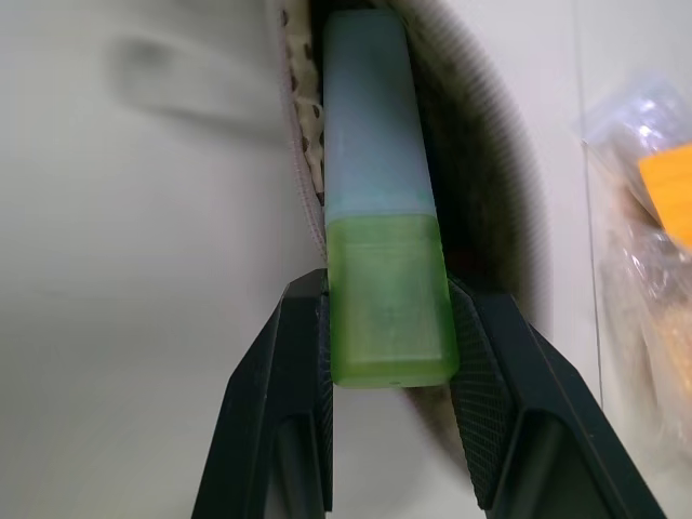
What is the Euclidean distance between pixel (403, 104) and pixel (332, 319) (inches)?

2.2 in

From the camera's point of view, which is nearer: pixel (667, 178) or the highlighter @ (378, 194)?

the highlighter @ (378, 194)

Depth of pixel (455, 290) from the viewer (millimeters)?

81 mm

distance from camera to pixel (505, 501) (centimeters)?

6.5 cm

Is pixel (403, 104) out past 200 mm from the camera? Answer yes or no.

no

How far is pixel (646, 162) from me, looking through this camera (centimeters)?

29.5 cm

